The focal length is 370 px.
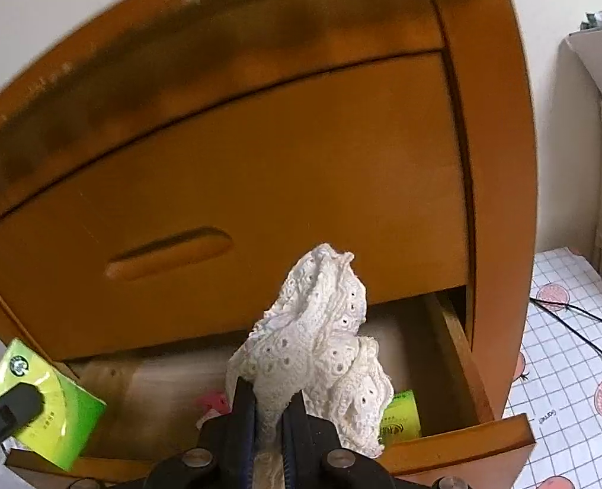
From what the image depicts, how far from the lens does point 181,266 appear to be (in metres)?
0.23

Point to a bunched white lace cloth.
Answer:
(316, 342)

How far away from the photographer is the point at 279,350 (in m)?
0.10

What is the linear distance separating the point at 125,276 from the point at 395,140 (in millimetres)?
193

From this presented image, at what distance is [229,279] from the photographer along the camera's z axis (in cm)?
23.0

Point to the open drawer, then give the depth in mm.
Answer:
[447, 443], 142 mm

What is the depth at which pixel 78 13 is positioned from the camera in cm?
41.1

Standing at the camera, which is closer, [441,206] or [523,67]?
[523,67]

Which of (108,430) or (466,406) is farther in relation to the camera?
(108,430)

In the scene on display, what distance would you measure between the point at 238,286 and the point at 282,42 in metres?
0.15

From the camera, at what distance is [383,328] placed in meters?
0.35

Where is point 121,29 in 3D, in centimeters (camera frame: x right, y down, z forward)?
(-7.4, -9.8, 12.6)

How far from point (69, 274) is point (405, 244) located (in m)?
0.24

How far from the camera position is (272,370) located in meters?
0.10

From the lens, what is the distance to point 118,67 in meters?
0.16

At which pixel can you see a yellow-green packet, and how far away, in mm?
(402, 422), 230 mm

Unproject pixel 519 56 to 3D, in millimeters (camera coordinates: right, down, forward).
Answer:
(116, -102, 147)

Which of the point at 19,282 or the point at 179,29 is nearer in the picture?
the point at 179,29

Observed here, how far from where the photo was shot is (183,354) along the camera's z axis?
1.284 feet

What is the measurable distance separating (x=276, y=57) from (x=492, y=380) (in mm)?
287
